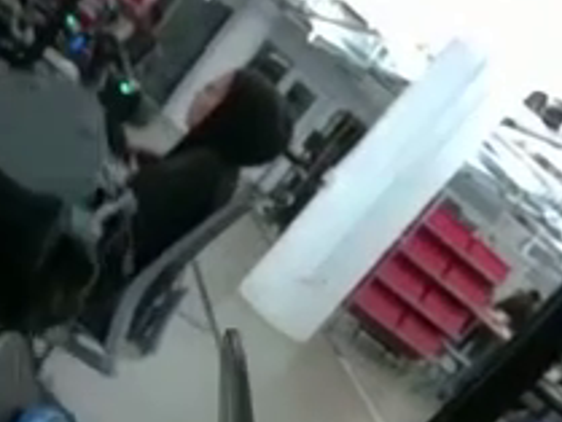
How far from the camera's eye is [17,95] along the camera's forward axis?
308 mm

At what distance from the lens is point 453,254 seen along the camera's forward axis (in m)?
5.594

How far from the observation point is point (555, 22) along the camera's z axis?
210.22 inches

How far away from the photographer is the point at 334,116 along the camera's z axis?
5658 millimetres

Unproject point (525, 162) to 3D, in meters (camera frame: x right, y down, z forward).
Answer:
(1.416, -0.264, 5.444)

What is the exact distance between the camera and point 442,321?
18.439ft

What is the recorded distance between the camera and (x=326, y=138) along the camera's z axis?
564.8 centimetres

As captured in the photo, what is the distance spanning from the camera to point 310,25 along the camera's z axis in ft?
18.508

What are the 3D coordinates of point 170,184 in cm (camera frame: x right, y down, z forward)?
(-32.2, -7.4, 251.0)

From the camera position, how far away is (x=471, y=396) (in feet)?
2.569

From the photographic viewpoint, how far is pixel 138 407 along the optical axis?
3.589m

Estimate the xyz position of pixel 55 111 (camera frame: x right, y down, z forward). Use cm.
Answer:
(-8.3, -3.6, 31.6)
